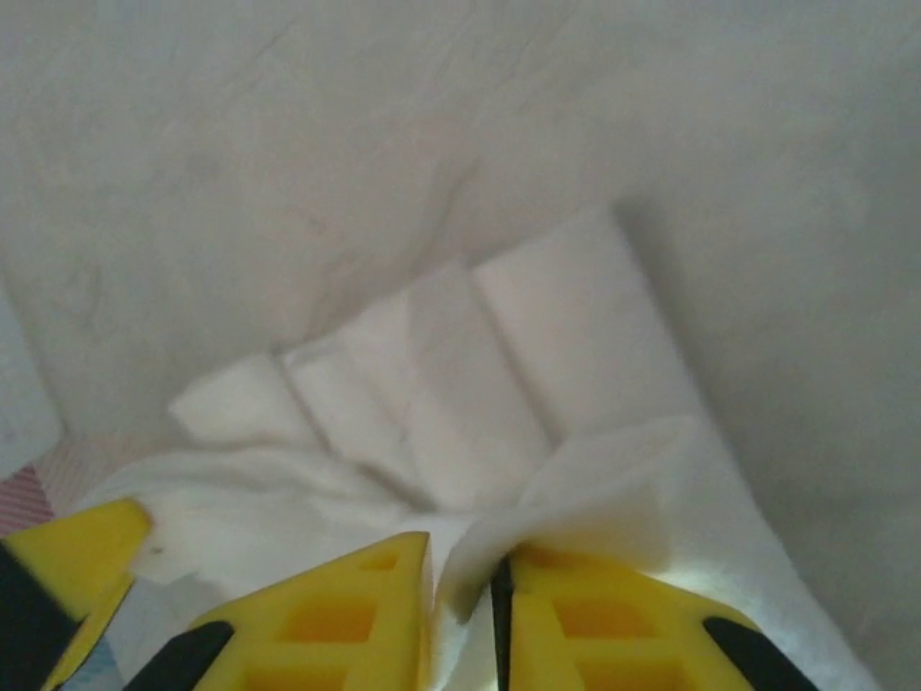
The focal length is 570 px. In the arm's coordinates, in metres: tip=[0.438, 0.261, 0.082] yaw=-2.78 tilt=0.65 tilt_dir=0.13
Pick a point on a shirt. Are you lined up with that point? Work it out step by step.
Shirt: pixel (475, 375)
Spot straight below the gripper: (597, 437)
Offset right in the picture ≈ -0.038 m
Offset up in the picture ≈ 0.007 m
Picture right, in the arm's axes = (cos(yaw), sin(yaw)) = (cos(-2.78), sin(-2.78)) = (-0.935, -0.354)
Picture up, in the arm's axes = (-sin(yaw), cos(yaw)) = (0.354, -0.935)
Move = offset right * picture right + offset up * picture up = -0.038 * (-0.935, -0.354) + 0.007 * (0.354, -0.935) = (0.038, 0.007) m
Target = tip + move = (0.438, 0.261) + (0.038, 0.007) = (0.476, 0.268) m
Distance to move = sqrt(0.038^2 + 0.007^2) = 0.039 m
Lined up (within 0.02 m)? 0.039 >= 0.02, so no
